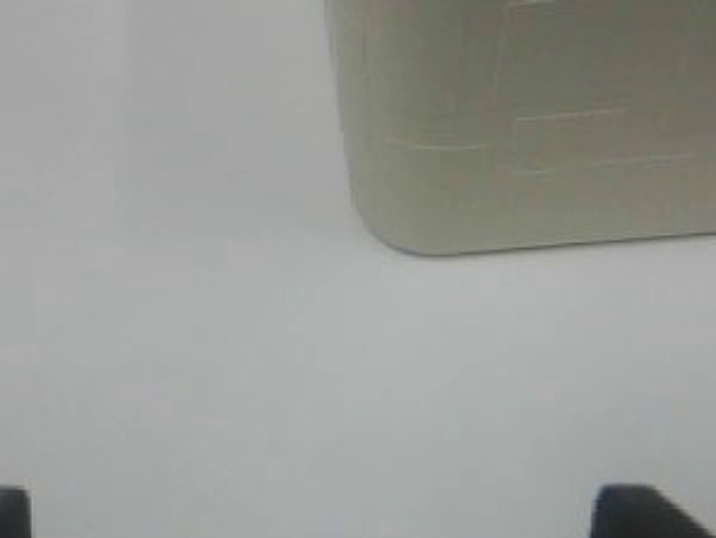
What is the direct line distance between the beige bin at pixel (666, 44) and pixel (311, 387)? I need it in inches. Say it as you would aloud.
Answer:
six inches
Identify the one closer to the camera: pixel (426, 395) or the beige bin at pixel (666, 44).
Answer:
the beige bin at pixel (666, 44)
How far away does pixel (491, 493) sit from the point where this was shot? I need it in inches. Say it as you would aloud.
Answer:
fifteen inches
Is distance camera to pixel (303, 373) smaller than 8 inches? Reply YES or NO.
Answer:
NO
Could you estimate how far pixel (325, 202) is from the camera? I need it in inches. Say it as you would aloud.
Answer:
eighteen inches
